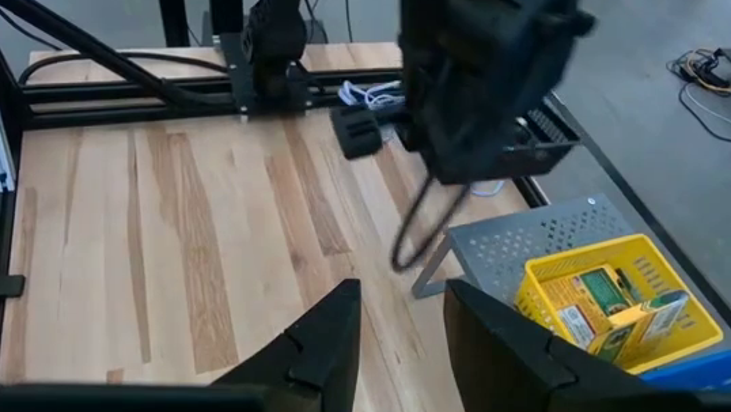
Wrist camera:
Estimate how far from the lens pixel column 730, row 201 is. Answer in m. Digits only.
2.306
In this picture, how far from the camera is pixel column 208, row 63? Answer in m. Digits only.
0.777
how far away is pixel column 652, row 197 from the camera in this shot
Answer in m. Digits only.
2.205
How far into the scene is pixel column 284, row 239, counting from the camera? Answer in m. Digits only.
0.598
Farther one, pixel column 692, row 268 or pixel column 170, row 298?
pixel column 692, row 268
What's the distance to pixel column 116, row 161 from the camera position? Answer in m. Digits only.
0.623
Compute the norm of the vector from pixel column 116, row 161 to pixel column 284, row 239. Answer in m. Digits only.
0.270
